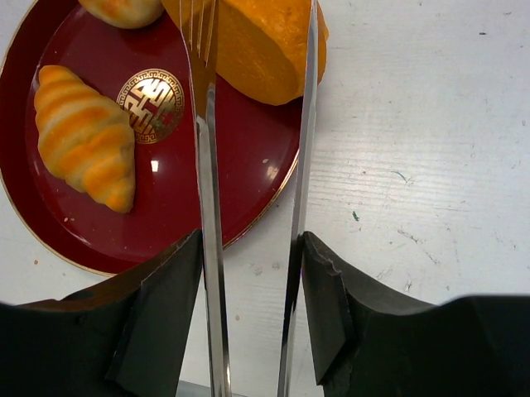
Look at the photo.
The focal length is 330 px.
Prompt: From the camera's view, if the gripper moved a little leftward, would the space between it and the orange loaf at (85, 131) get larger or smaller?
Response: Smaller.

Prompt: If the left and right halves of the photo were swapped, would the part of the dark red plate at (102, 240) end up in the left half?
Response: No.

